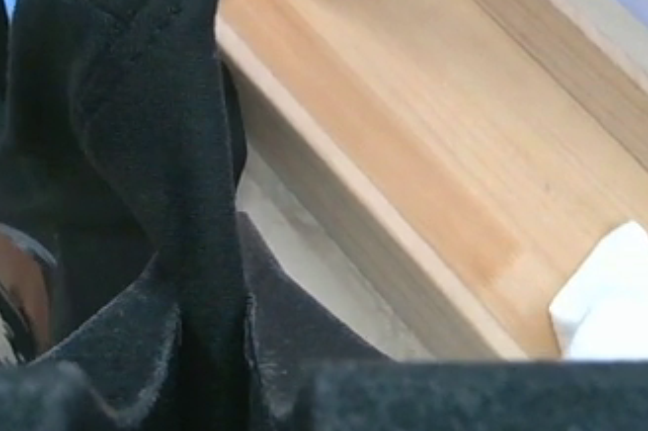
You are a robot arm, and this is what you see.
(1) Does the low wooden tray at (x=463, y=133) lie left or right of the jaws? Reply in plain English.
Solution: In the photo, the low wooden tray at (x=463, y=133) is found to the right of the gripper.
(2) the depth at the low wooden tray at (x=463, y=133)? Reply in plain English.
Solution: The range from the camera to the low wooden tray at (x=463, y=133) is 525 mm.
